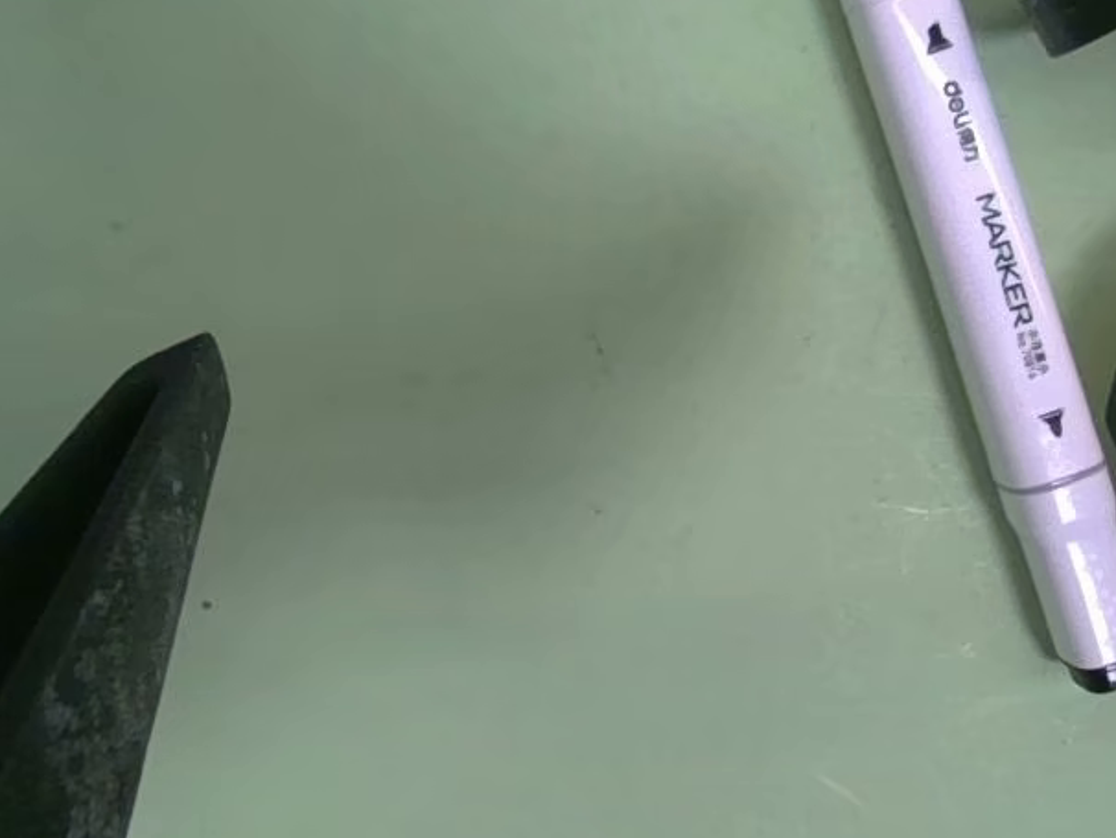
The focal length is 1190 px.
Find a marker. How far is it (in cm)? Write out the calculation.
Pixel: (962, 207)
Edge pixels: (918, 236), (1025, 202)
Size in the image = √((1025 − 918)² + (236 − 202)²) = 112 px
Actual size ≈ 1.6 cm
Distance from the camera = focal length × actual size ÷ size in the image = 1190 × 1.6 ÷ 112 = 17.0 cm
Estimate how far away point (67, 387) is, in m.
0.197
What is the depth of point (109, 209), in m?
0.194
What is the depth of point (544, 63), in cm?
19.2
